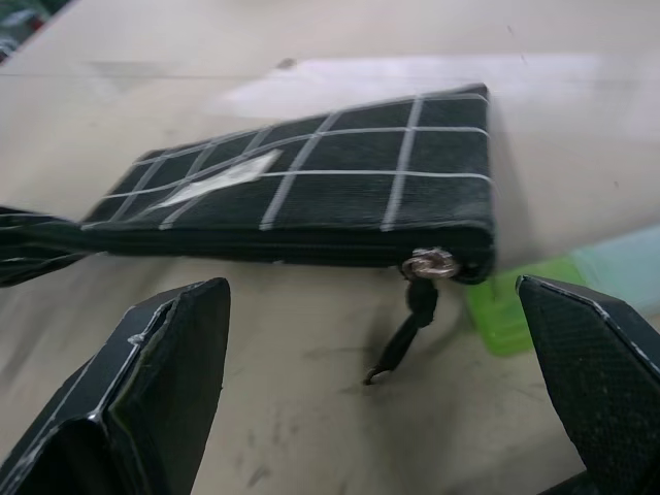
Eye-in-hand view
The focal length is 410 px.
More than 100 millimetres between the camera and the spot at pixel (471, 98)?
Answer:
yes
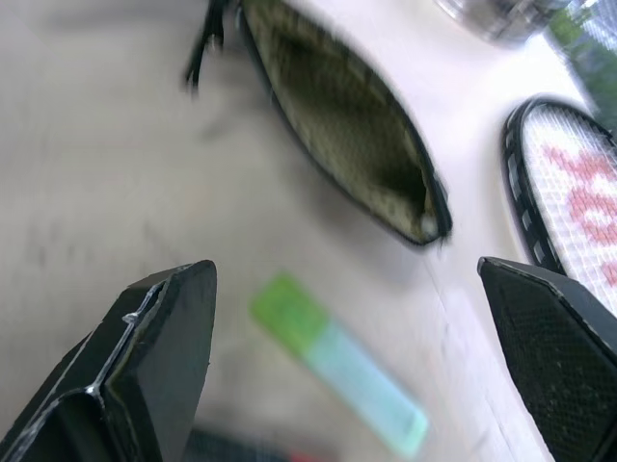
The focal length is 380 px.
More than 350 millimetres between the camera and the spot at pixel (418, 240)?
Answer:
no
